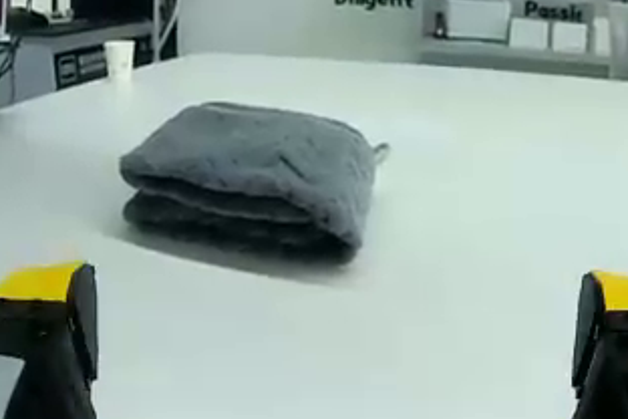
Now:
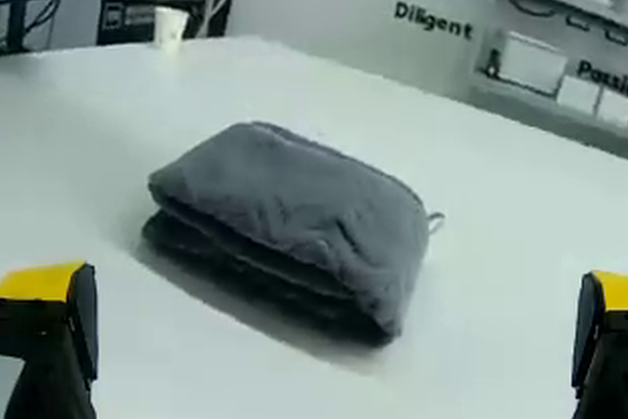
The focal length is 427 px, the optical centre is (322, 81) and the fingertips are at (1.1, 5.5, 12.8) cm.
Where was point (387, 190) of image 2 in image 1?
[323, 126]
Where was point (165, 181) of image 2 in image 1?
[131, 163]
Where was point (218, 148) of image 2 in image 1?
[172, 128]
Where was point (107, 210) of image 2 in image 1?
[95, 211]
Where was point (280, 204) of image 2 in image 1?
[229, 154]
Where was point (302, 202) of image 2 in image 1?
[247, 148]
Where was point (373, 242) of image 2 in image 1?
[314, 166]
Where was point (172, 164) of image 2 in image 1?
[135, 149]
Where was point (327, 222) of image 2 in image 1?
[271, 159]
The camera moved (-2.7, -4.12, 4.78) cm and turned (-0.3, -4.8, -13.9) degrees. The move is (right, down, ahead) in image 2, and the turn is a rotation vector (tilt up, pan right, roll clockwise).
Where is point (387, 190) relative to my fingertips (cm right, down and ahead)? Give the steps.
In image 1: (323, 126)
Lens distortion: small
Without the rotation = (323, 126) rotated by (0.3, 4.8, 13.9) degrees = (348, 127)
Shift in y = 127 - 190 = -63 px
Pixels from centre = 127 - 81 = 46 px
Depth = (focal length * move down - pixels from centre * move ahead) / shift = (427 * (-4.12) - 46 * 4.78) / (-63) = (-1759.24 - 219.88) / (-63) = -1979.12 / (-63) = 31.4 cm
Right of the camera: about 4.9 cm
Down from the camera: about 8.2 cm
From the fingertips = (right, down, depth) - fingertips = (4.9, 8.2, 31.4) - (1.1, 5.5, 12.8) = (3.8, 2.7, 18.6) cm
Between the fingers? no
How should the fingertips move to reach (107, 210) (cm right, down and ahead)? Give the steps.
In image 1: (95, 211)
Lens distortion: too large to triangulate
Depth: about 30.5 cm
Right of the camera: about -17.5 cm
Down from the camera: about 10.5 cm
From the fingertips = (right, down, depth) - fingertips = (-17.5, 10.5, 30.5) - (1.1, 5.5, 12.8) = (-18.6, 5.0, 17.7) cm
Between the fingers? no
